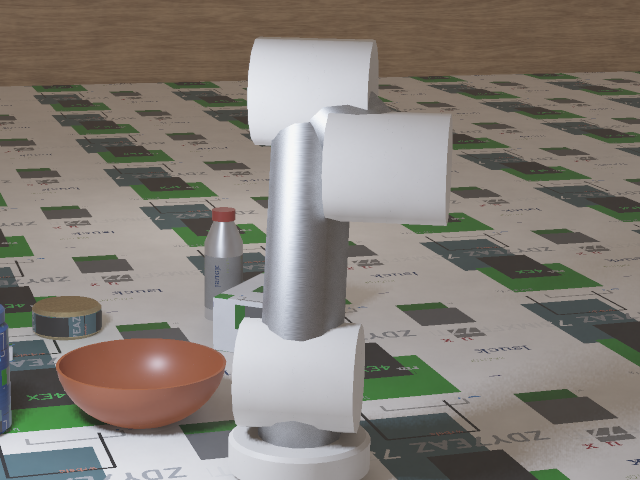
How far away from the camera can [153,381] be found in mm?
1610

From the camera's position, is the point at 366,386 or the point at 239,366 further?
the point at 366,386

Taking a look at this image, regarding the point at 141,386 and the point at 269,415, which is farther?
the point at 141,386

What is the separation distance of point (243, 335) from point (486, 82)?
122.66 inches

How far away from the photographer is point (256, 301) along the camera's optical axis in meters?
1.75

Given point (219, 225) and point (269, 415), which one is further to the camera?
point (219, 225)

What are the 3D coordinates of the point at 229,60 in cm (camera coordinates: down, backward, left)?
(-51.9, -432.0, 26.2)

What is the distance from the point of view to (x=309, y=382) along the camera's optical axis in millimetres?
1346

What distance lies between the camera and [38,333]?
1.82 metres

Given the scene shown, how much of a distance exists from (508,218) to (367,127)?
123.1 centimetres

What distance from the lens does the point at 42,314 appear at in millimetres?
1808

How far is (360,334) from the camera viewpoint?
138.7cm

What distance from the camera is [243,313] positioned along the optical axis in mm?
1755

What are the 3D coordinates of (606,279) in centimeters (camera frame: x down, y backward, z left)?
(5.7, -213.9, -41.0)

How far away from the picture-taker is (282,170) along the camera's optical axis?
137.9 cm

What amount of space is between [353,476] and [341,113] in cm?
33.3

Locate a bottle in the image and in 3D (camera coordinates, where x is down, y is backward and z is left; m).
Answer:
(222, 257), at (0.022, -1.880, 0.123)

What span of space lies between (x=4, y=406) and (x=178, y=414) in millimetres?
173
